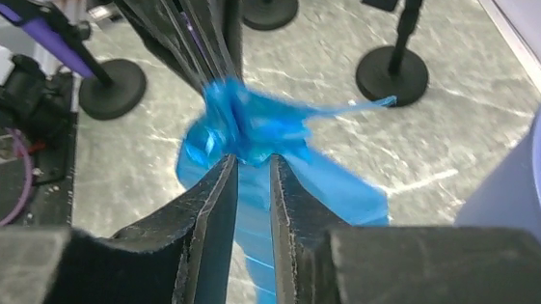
Q1. If someone looks at a mirrored copy of this photo, which side, right or left, should they search for the trash bin @ [524, 195]?
a. right
b. left
A1. b.

Q2. Is the trash bin @ [524, 195] less or more of a hazard to an arm working on the right side of the view than to one on the left?
a. more
b. less
A2. a.

